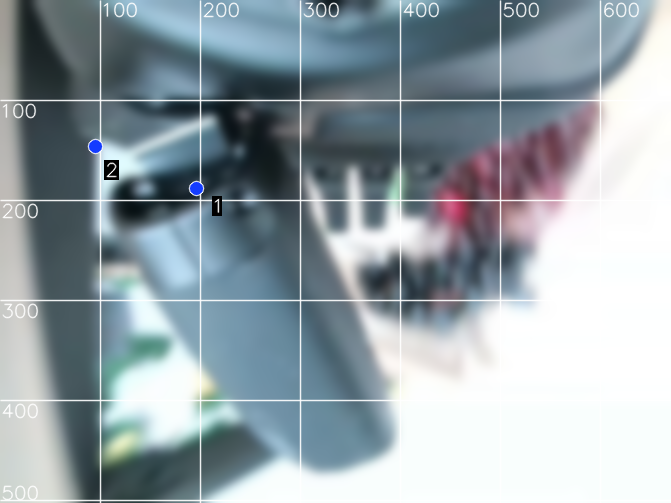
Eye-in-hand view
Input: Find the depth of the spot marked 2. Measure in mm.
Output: The spot marked 2 sits about 81 mm away.
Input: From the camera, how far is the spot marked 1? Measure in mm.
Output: Around 55 mm.
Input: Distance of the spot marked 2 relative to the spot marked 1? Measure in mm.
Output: I get 49 mm.
